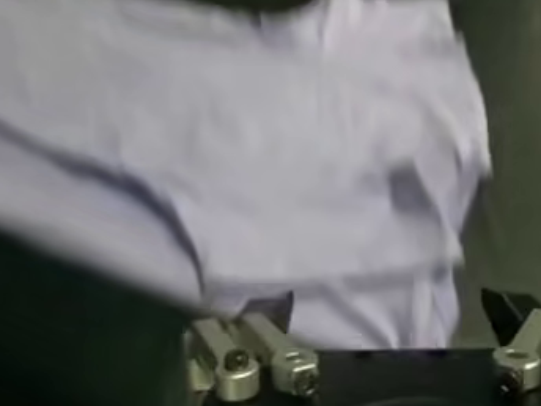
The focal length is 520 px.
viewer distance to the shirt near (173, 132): 33cm
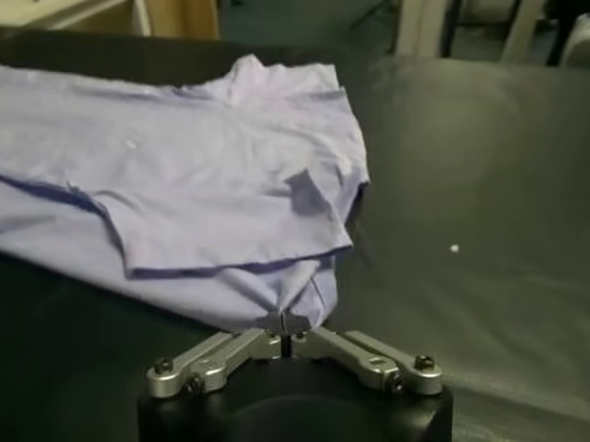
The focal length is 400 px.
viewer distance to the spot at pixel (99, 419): 20cm
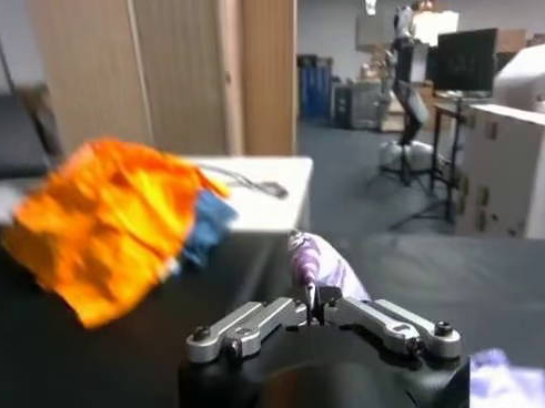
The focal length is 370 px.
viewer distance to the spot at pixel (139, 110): 192cm
